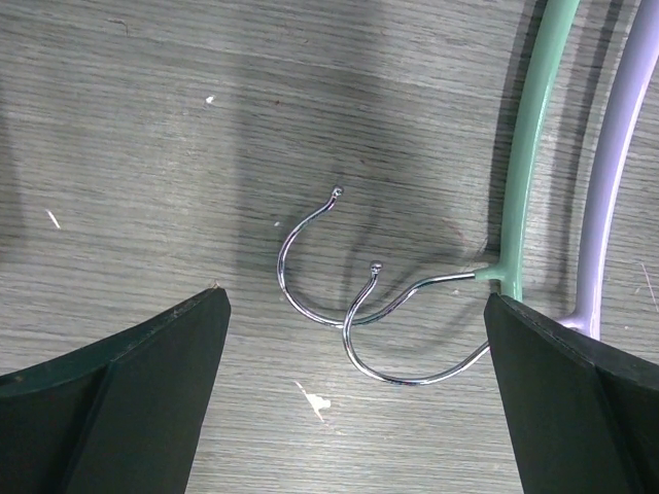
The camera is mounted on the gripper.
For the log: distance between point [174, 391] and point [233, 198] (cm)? Straight line: 6.8 centimeters.
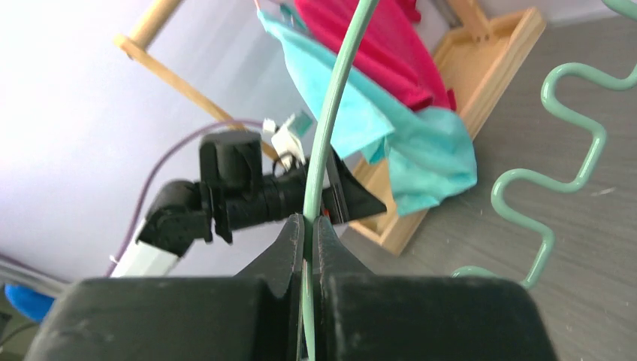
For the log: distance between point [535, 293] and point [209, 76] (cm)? Straight line: 66.1 centimeters.
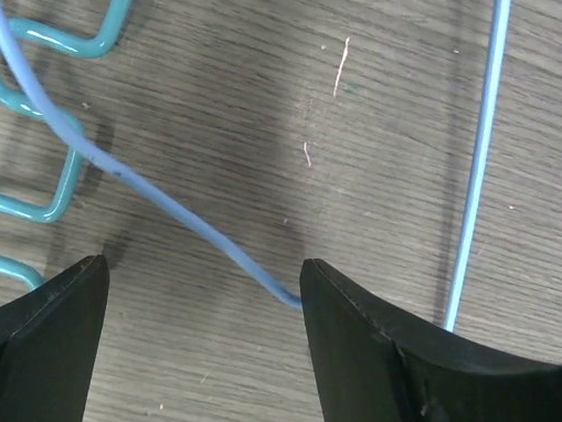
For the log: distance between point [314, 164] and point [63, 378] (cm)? Straight line: 9.2 centimeters.
